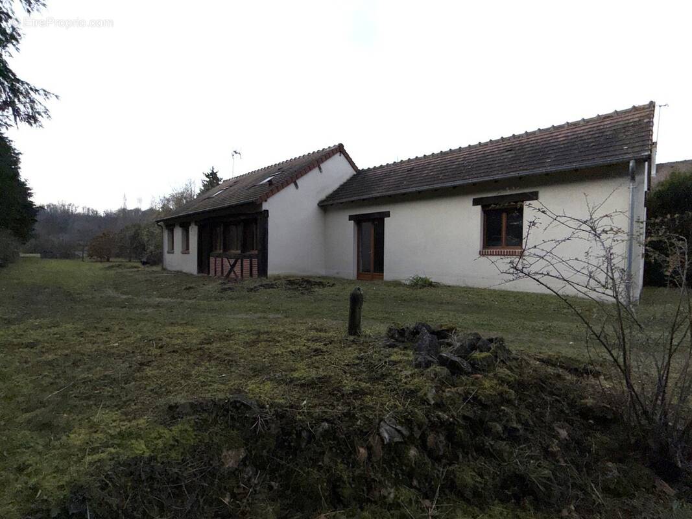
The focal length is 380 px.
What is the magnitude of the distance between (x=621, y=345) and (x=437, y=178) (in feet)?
31.2

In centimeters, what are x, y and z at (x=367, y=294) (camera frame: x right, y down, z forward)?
(52, 84, 921)

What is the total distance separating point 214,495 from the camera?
1721mm

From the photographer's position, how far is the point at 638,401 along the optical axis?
7.30ft

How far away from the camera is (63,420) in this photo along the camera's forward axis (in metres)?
2.14

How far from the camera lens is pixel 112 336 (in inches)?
162

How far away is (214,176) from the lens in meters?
34.9

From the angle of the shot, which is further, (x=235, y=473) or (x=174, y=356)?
(x=174, y=356)

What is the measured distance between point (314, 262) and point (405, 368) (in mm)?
11929

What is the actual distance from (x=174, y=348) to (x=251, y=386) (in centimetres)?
143

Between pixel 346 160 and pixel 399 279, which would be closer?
pixel 399 279

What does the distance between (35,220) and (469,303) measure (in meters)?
33.7

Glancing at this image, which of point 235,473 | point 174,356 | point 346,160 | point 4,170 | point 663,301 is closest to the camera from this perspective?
point 235,473

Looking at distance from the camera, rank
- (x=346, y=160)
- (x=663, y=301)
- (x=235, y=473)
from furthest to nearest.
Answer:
(x=346, y=160) → (x=663, y=301) → (x=235, y=473)

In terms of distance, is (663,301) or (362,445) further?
(663,301)

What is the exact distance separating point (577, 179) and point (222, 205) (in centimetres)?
1158

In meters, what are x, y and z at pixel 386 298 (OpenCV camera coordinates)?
(0.91, 0.89, 8.63)

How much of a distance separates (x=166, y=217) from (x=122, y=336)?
17275mm

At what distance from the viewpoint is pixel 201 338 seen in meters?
3.90

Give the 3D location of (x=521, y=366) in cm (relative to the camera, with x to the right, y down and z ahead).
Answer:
(132, 81, 287)

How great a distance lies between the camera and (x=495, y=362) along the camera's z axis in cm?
278

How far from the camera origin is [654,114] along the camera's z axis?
8.59 metres

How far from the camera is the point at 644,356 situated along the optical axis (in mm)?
2514
